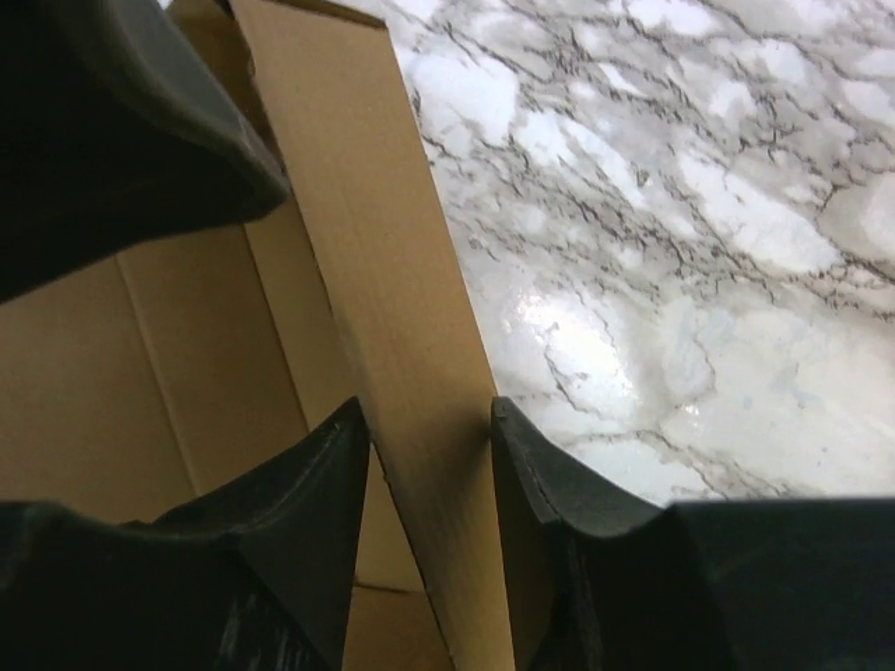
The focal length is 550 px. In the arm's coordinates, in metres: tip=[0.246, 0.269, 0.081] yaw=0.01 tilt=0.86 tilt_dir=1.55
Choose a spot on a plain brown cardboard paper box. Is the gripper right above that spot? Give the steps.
Plain brown cardboard paper box: at (162, 369)
Spot straight below the gripper: (428, 410)
Error right in the image ~ -0.094 m
Error up in the image ~ 0.008 m
Image right, in the arm's axes = (cos(yaw), sin(yaw)) = (cos(0.01), sin(0.01)) = (1.000, 0.010)
Image up, in the arm's axes = (-sin(yaw), cos(yaw)) = (-0.010, 1.000)
Move = error right * image right + error up * image up = -0.094 * (1.000, 0.010) + 0.008 * (-0.010, 1.000) = (-0.094, 0.007) m
New position = tip + move = (0.246, 0.269) + (-0.094, 0.007) = (0.152, 0.276) m
Length of the move = sqrt((-0.094)**2 + 0.007**2) = 0.094 m
Lined up (within 0.02 m)? 0.094 >= 0.02, so no
